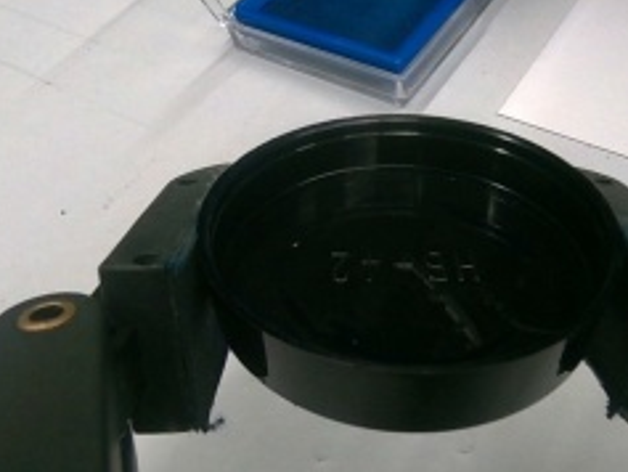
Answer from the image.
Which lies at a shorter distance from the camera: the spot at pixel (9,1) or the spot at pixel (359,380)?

The spot at pixel (359,380).

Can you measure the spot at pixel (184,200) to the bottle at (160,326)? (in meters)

Bottle not found.

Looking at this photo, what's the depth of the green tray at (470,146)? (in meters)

Not in frame.

